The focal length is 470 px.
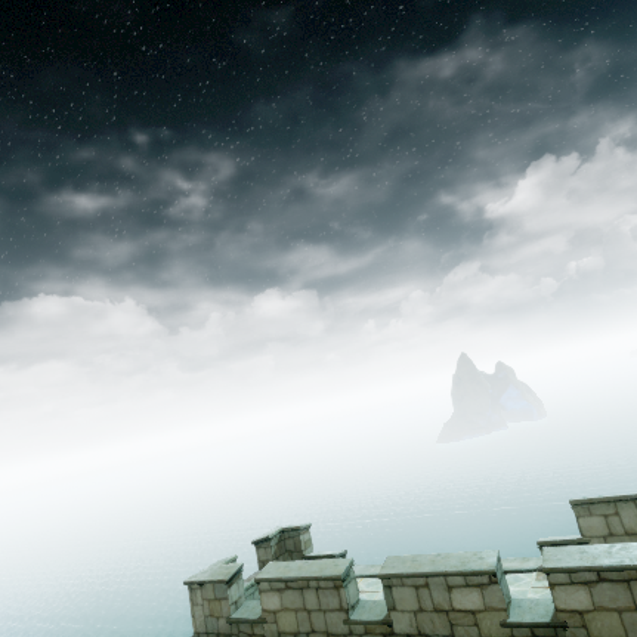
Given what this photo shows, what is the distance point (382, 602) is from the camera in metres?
9.99

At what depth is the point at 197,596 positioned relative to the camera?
1168 cm

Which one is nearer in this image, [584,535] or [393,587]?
[393,587]

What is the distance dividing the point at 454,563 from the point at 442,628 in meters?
1.10

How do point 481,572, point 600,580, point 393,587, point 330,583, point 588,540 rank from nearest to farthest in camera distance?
1. point 600,580
2. point 481,572
3. point 393,587
4. point 330,583
5. point 588,540

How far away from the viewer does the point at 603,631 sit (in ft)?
25.5

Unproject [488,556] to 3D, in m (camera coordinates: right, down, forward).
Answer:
(3.07, 4.29, 8.96)

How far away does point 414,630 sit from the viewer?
361 inches

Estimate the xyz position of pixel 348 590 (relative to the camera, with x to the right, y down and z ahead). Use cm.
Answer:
(58, 546, 1000)

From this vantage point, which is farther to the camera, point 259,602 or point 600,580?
point 259,602

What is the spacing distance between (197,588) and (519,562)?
771 centimetres

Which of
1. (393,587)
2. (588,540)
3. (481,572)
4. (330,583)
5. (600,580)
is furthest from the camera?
(588,540)

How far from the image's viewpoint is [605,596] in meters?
7.79

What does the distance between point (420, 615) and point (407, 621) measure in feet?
1.00

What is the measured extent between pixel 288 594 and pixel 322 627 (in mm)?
915

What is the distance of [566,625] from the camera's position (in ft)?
26.2

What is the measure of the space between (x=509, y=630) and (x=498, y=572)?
841 mm

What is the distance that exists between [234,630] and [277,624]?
1.23 m

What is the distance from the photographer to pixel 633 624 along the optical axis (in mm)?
7605

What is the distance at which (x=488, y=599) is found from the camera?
859 centimetres

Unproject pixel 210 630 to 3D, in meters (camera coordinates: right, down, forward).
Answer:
(-2.51, 7.15, 11.45)

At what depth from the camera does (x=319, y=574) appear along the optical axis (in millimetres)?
10181
